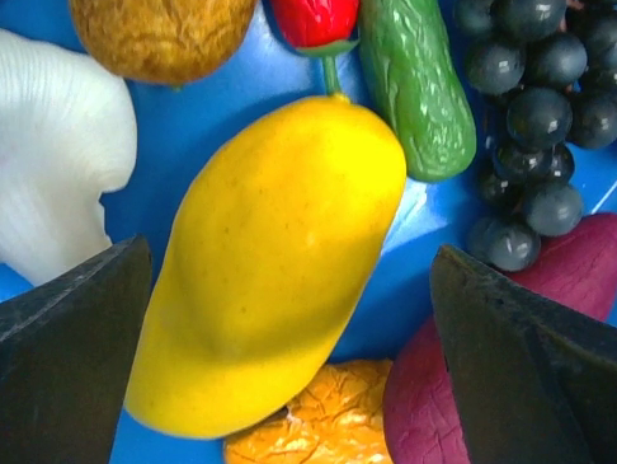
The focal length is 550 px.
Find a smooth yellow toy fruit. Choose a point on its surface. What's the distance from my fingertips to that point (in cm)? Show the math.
Where the fingertips would meet: pixel (287, 254), depth ≈ 14.9 cm
Smooth yellow toy fruit: pixel (287, 207), depth ≈ 15.0 cm
Ahead = object depth − fingertip depth = 15.0 − 14.9 = 0.1 cm
Right of the fingertips ≈ 0.0 cm
Down from the fingertips ≈ -1.2 cm
Total distance = √(ahead² + right² + down²) = √(0.1² + 0.0² + (-1.2)²) = 1.2 cm
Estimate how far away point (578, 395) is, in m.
0.068
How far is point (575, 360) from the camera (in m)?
0.070
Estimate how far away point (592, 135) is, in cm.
16.9
